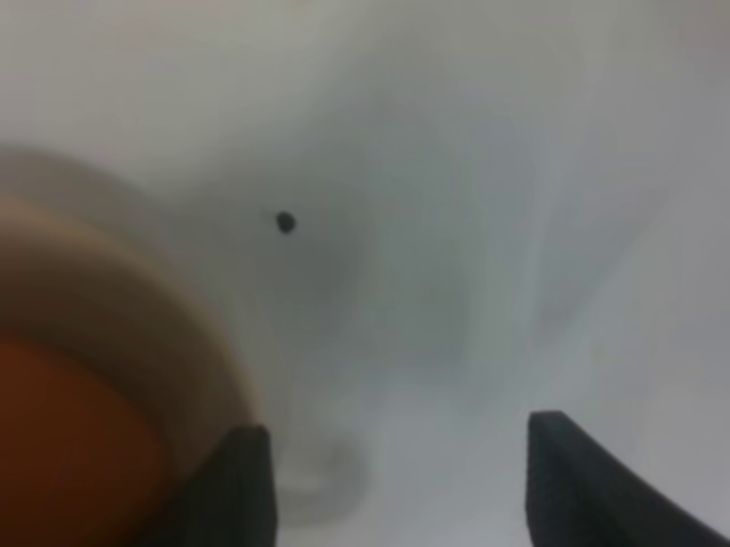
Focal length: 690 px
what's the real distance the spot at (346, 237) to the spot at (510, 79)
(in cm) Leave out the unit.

4.2

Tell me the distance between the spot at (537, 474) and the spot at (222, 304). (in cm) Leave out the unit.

6.6

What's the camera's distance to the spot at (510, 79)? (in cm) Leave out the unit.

12.8

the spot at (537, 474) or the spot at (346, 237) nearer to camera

spot at (537, 474)

